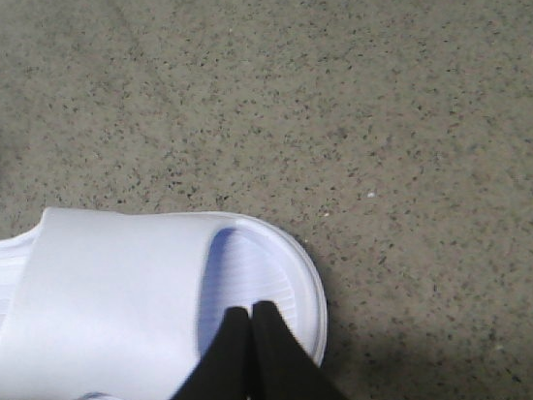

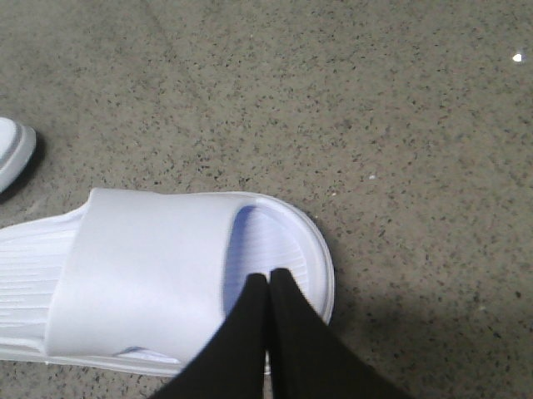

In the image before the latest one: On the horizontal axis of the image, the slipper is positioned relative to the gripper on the left.
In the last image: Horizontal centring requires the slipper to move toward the right.
